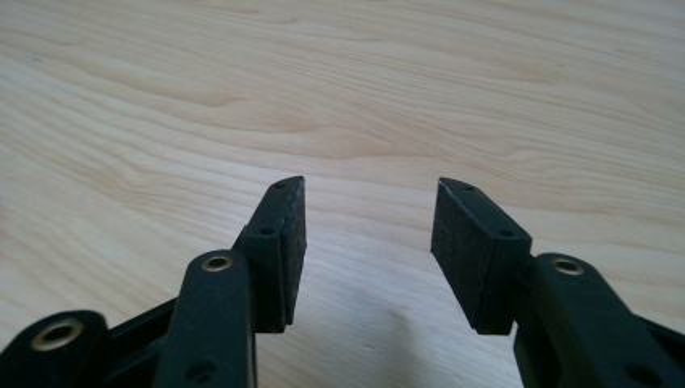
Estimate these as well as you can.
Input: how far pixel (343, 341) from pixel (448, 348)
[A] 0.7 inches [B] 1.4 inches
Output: [B] 1.4 inches
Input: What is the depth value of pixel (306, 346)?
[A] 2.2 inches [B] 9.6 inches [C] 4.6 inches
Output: [C] 4.6 inches
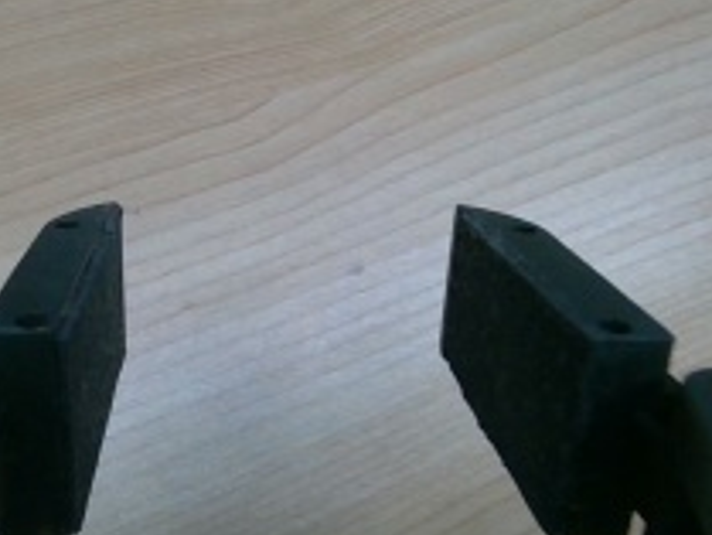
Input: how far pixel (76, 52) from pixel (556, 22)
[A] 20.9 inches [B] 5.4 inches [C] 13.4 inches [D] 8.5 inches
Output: [B] 5.4 inches
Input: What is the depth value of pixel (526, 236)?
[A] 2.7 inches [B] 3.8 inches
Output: [B] 3.8 inches
